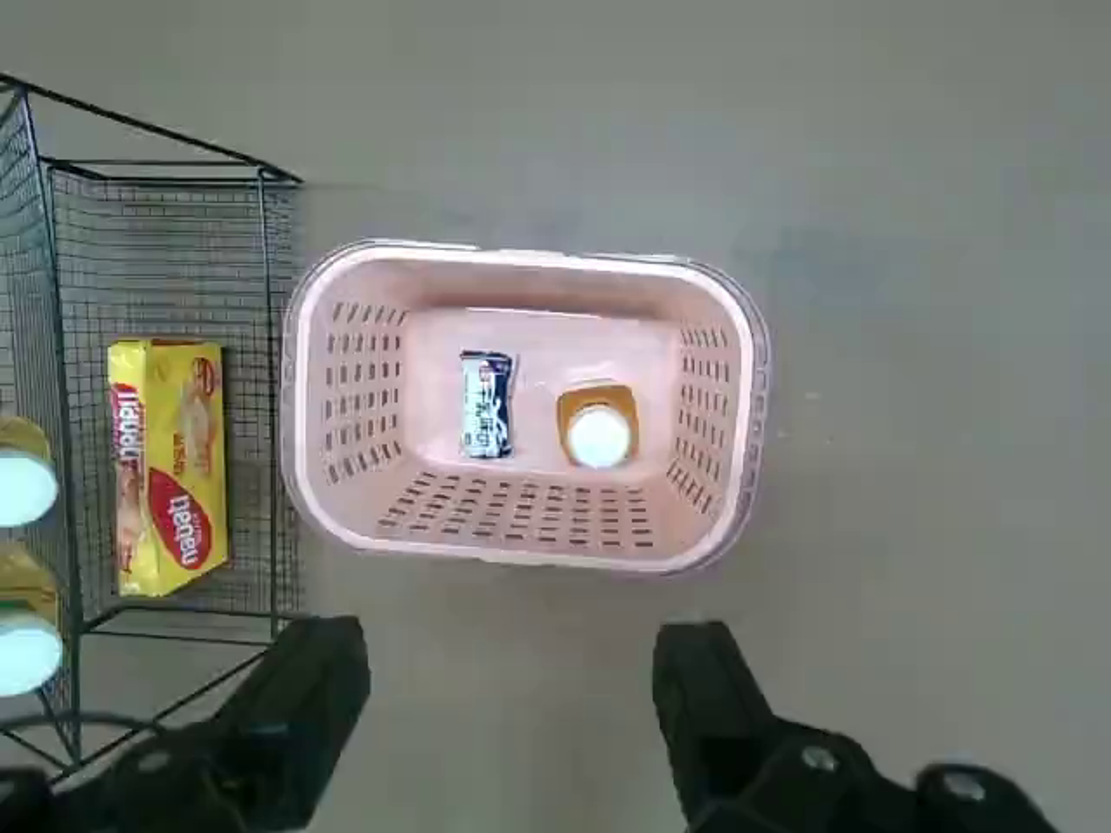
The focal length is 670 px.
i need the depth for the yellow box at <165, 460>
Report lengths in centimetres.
Roughly 53.0 cm.

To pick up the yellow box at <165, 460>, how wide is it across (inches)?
Roughly 3.6 in.

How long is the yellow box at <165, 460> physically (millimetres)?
Roughly 203 mm.

